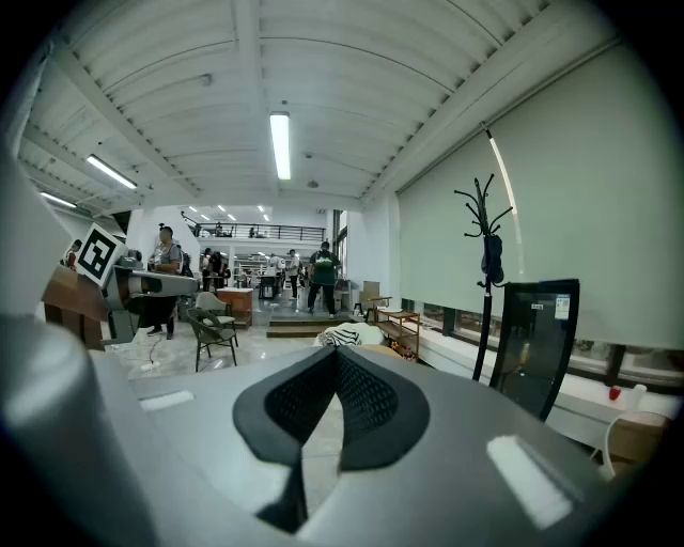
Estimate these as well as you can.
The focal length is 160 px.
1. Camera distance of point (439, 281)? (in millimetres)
1737 millimetres
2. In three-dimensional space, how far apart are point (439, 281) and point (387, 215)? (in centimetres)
138 centimetres
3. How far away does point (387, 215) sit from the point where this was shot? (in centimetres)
256 centimetres
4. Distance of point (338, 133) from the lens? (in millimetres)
1677 millimetres
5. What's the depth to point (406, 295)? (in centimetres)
235 centimetres
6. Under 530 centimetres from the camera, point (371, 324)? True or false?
true
